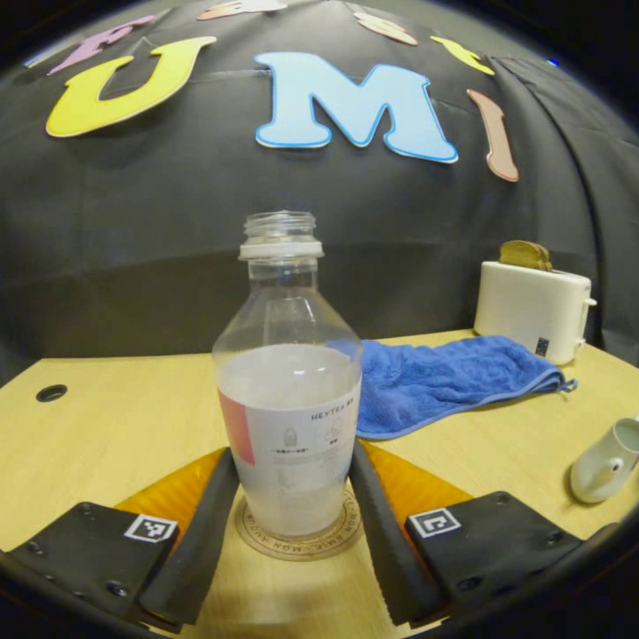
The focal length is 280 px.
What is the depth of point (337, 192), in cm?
40.2
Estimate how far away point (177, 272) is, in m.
0.406
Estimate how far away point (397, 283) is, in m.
0.475
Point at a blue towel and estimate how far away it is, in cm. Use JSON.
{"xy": [427, 382], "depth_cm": 29.7}
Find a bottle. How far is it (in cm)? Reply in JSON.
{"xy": [288, 347], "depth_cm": 9.5}
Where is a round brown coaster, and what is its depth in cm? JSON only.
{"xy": [253, 533], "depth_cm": 14.1}
